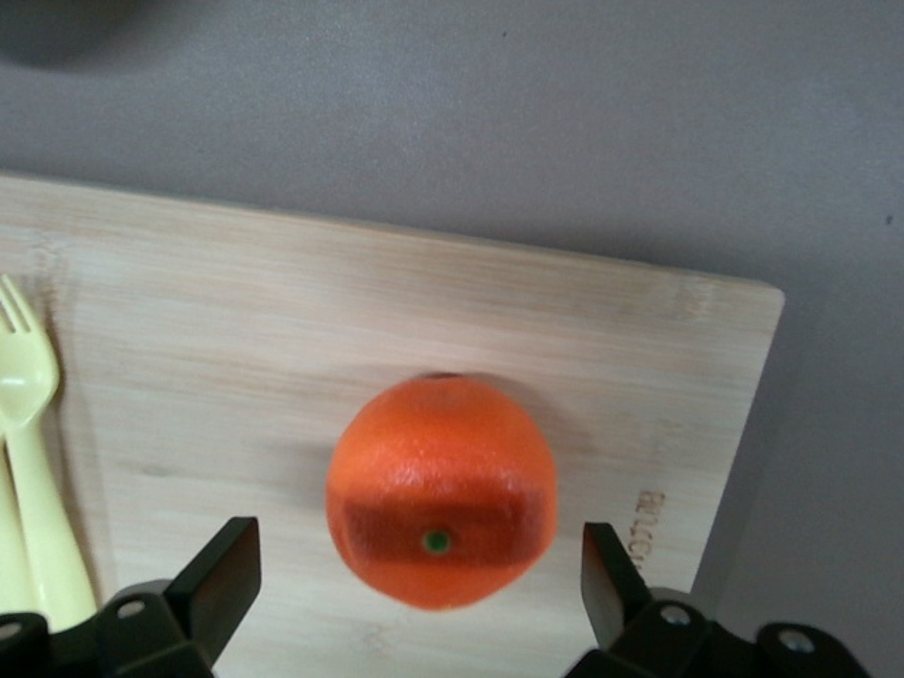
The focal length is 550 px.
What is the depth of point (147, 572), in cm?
23.4
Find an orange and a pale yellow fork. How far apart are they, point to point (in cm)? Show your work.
Orange: at (441, 489), depth: about 15.6 cm
Pale yellow fork: at (28, 482), depth: about 21.4 cm
Gap across the image: about 16.5 cm
Depth gap = 21.4 - 15.6 = 5.8 cm
Straight-line distance = sqrt(gap across the image^2 + depth gap^2) = sqrt(16.5^2 + 5.8^2) = 17.5 cm
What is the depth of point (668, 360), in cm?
19.8
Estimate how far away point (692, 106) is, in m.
0.186
